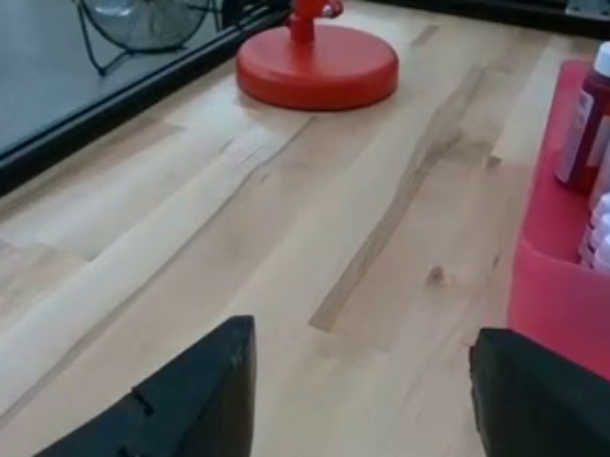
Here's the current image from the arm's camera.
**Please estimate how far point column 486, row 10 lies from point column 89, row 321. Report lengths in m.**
0.649

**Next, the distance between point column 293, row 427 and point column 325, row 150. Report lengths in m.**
0.264

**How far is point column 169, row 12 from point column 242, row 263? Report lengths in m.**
2.118

